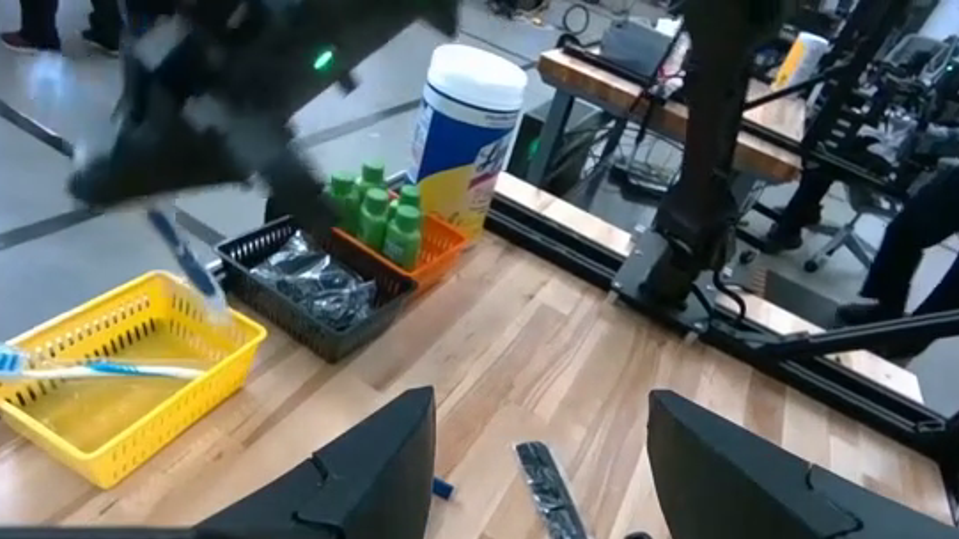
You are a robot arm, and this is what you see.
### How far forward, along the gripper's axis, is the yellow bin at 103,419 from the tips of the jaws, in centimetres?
26.0

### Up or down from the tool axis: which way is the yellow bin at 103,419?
down

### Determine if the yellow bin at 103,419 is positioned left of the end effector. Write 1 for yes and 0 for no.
1

